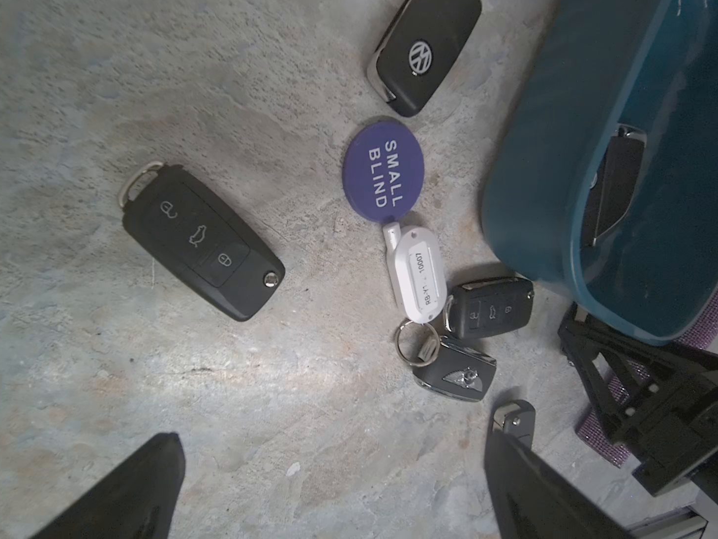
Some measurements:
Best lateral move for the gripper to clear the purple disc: left.
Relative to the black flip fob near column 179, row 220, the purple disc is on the right in the image.
